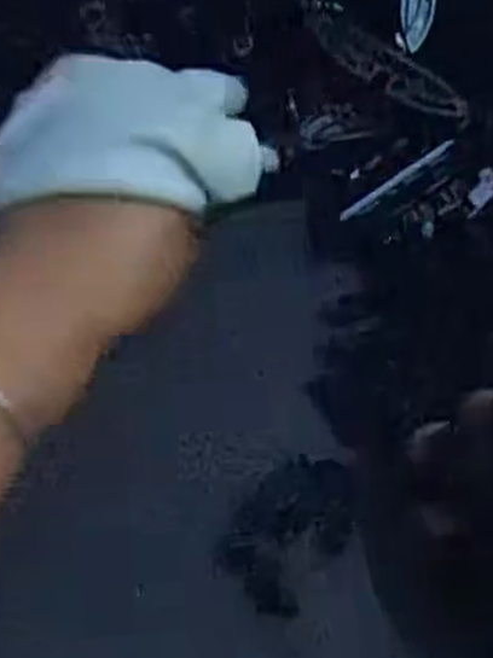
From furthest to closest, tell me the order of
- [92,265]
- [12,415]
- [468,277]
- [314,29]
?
[314,29]
[468,277]
[92,265]
[12,415]

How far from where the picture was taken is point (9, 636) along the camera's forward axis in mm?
299

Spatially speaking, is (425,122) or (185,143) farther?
(425,122)

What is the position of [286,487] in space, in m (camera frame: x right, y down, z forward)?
(0.015, 0.060, 0.349)

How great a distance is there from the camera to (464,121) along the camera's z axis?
0.411 meters

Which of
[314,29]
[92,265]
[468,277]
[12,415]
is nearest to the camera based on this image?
[12,415]

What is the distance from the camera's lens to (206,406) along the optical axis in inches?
14.66

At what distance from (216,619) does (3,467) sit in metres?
0.092

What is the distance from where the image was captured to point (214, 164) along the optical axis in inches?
13.99

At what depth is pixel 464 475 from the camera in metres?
0.330

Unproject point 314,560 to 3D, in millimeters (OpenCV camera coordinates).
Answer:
(25, 85, 332)

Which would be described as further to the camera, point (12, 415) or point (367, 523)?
point (367, 523)

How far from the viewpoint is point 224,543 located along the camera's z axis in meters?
0.340

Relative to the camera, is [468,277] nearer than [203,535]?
No

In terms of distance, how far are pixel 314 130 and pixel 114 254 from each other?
0.115 metres

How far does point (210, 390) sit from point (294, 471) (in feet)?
0.164

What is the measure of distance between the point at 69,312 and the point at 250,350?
0.291 feet

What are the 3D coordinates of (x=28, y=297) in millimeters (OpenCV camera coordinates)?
(-72, -10, 319)

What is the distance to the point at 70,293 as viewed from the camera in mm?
326

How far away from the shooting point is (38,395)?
1.026 feet

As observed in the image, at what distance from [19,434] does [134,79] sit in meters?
0.144

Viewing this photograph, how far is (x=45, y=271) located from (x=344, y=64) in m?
0.173

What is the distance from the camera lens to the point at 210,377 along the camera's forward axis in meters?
0.381
